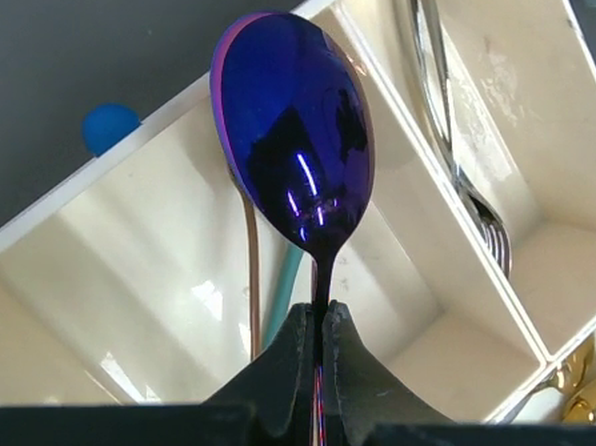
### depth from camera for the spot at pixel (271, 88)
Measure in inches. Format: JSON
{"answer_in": 4.6}

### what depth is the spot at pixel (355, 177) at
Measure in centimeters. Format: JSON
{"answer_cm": 12.3}

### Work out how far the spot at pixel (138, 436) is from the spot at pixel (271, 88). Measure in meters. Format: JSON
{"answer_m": 0.094}

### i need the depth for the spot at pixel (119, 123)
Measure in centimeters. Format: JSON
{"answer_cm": 17.0}

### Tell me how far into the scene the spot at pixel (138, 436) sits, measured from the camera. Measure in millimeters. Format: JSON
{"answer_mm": 33}

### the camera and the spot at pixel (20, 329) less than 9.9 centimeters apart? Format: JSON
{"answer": false}

